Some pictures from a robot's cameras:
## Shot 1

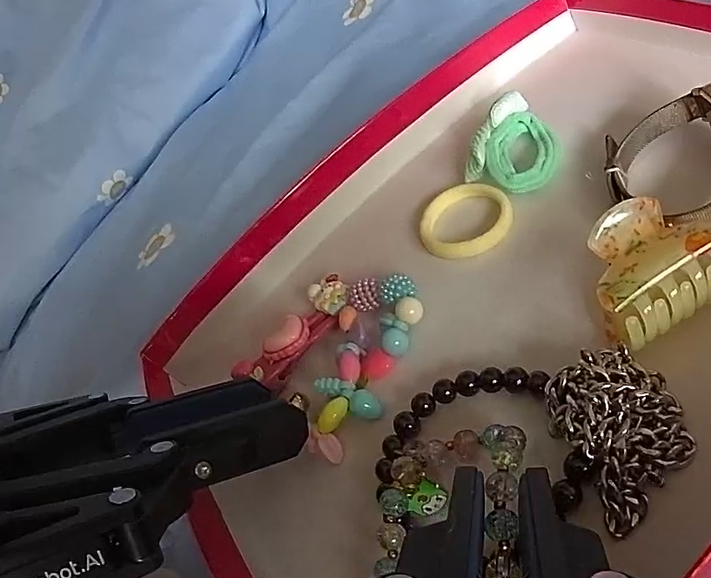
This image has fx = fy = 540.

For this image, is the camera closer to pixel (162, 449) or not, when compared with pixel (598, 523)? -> nope
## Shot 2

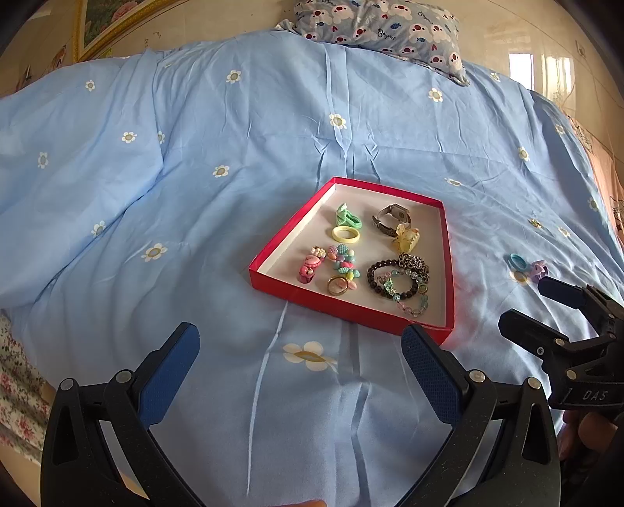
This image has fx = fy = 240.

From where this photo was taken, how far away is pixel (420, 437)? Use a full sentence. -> From the lens, pixel (420, 437) is about 4.8 inches away.
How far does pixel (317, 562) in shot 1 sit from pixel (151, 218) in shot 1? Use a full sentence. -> The 3D distance between pixel (151, 218) in shot 1 and pixel (317, 562) in shot 1 comes to 16.1 inches.
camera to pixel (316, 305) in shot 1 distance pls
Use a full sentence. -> In camera coordinates, pixel (316, 305) in shot 1 has a depth of 8.2 inches.
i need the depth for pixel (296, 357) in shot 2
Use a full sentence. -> Pixel (296, 357) in shot 2 has a depth from the camera of 6.8 inches.
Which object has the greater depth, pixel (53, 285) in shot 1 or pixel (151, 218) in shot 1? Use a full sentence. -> Between pixel (151, 218) in shot 1 and pixel (53, 285) in shot 1, the one that lies farther from the camera is pixel (53, 285) in shot 1.
